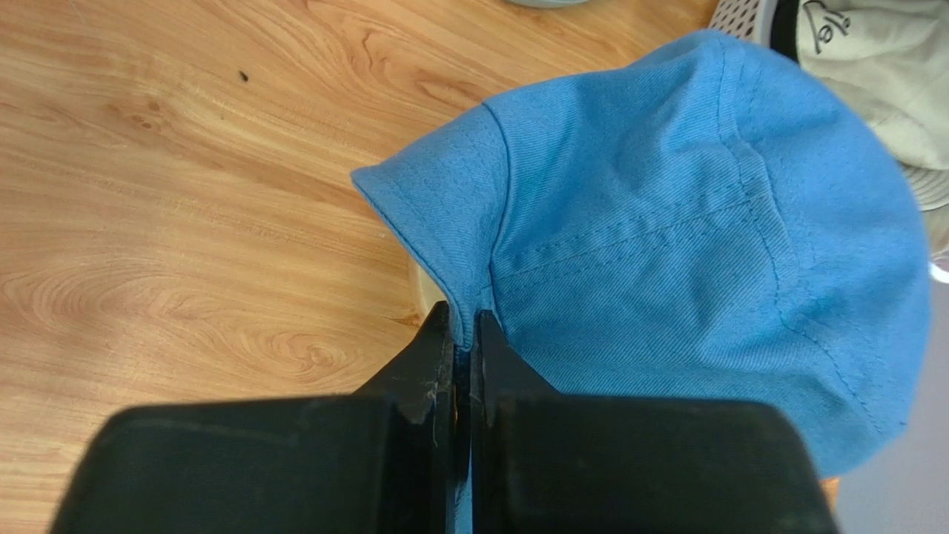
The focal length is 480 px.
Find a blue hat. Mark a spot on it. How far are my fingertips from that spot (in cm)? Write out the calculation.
Where the fingertips would meet: pixel (466, 320), depth ≈ 14.9 cm
Blue hat: pixel (660, 206), depth ≈ 14.5 cm
Forward = object depth − fingertip depth = 14.5 − 14.9 = -0.4 cm
Right of the fingertips ≈ 5.9 cm
Down from the fingertips ≈ -3.5 cm
Distance = √(forward² + right² + down²) = √((-0.4)² + 5.9² + (-3.5)²) = 6.9 cm
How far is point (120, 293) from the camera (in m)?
0.26
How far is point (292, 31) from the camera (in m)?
0.29
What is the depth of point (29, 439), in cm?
24.5
